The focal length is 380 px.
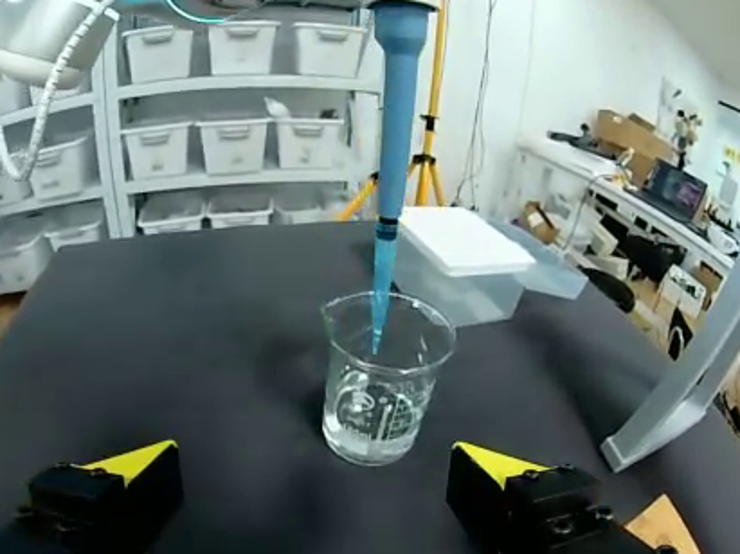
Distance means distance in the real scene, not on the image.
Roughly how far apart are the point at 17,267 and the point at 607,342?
2073mm

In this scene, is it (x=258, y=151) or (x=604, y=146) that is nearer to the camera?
(x=258, y=151)

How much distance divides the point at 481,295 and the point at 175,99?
69.83 inches

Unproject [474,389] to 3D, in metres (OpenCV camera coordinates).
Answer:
(0.079, 0.081, 0.265)

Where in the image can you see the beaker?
[379,384]

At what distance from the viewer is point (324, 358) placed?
0.28 m

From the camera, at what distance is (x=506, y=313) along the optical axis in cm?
34.9

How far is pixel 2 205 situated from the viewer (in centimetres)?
108.3

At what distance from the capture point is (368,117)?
192.6 cm

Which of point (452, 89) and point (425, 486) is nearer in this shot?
point (425, 486)

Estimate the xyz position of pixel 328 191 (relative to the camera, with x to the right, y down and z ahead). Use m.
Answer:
(-0.212, -0.456, 1.981)

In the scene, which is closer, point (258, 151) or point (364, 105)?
point (258, 151)

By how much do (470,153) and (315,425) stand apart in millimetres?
2425

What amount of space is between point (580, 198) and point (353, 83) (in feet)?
7.22

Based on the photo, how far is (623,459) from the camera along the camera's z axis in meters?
0.20

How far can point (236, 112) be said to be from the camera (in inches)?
64.93

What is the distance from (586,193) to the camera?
2.77 meters

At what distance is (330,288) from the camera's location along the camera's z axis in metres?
0.36
